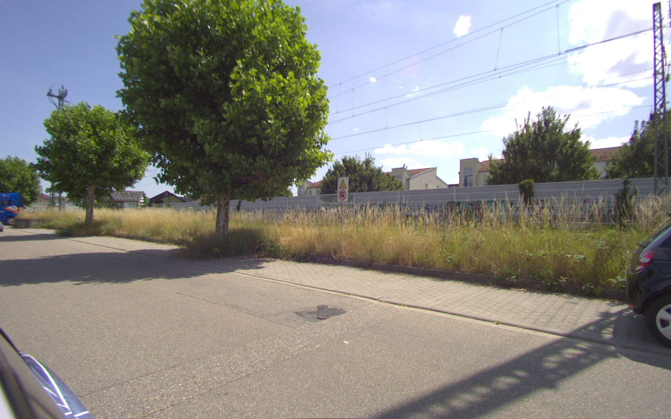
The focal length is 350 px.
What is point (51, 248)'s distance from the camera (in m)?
15.9

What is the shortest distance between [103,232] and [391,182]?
1220 inches

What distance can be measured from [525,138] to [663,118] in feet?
27.1

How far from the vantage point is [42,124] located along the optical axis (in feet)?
77.8

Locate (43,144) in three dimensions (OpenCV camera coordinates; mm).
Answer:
(-18825, -4087, 22927)

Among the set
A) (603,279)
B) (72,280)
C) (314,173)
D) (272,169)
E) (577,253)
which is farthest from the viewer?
(314,173)

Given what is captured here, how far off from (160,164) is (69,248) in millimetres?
7656

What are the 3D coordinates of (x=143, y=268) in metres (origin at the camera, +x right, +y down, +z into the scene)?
(-5.37, 1.68, 10.02)

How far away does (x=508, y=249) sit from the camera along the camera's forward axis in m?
7.54

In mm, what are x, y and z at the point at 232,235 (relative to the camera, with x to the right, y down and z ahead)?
(-3927, 1068, 14036)

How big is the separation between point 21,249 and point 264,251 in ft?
38.1

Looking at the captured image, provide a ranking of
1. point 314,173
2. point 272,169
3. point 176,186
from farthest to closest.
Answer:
point 176,186
point 314,173
point 272,169

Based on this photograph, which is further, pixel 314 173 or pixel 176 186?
pixel 176 186

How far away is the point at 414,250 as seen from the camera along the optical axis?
872 centimetres

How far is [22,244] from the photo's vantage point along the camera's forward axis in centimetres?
1789

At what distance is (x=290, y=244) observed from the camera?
11.8m

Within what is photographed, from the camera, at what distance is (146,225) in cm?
2109

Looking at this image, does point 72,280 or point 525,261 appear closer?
point 525,261

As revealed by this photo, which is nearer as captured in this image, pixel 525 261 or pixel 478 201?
pixel 525 261

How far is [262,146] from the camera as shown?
36.9 feet

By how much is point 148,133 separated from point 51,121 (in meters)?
15.3

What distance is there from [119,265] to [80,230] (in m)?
16.1

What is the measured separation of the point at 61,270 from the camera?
31.4 ft
